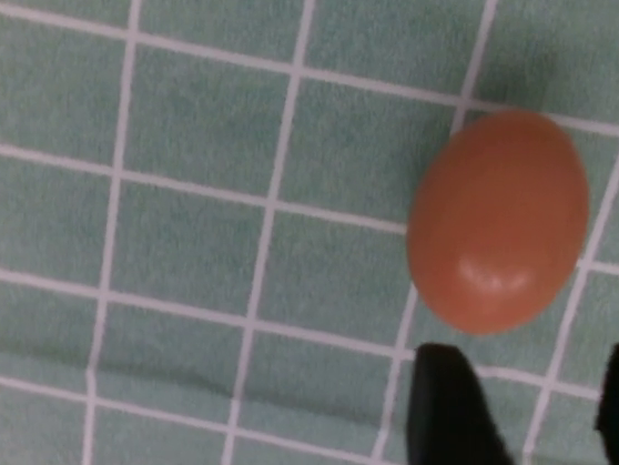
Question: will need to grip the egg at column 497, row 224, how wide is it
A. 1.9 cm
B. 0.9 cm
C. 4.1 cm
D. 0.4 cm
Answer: C

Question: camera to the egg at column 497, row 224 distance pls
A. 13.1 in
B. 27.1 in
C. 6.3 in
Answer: C

